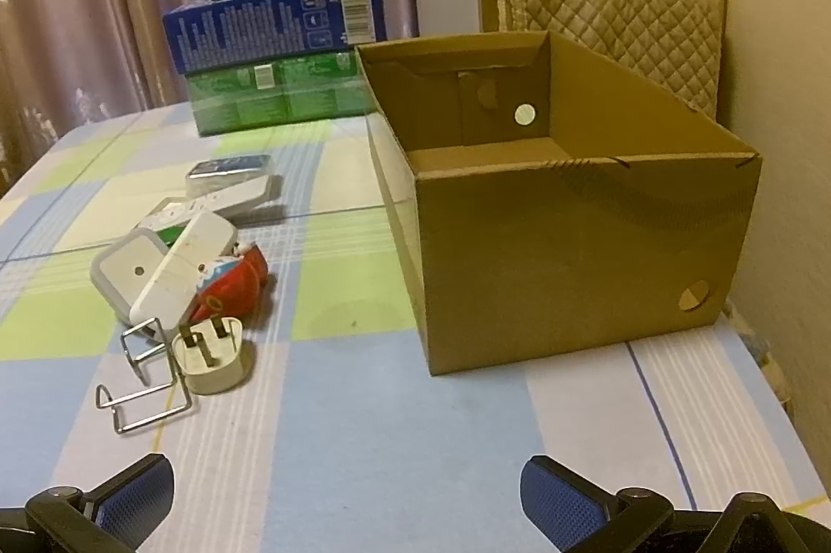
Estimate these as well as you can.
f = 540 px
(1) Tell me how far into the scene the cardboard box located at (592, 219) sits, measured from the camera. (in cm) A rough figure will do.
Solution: 25
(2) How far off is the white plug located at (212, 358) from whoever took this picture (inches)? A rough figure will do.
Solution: 13
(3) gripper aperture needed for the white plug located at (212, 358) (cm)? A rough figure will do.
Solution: 4
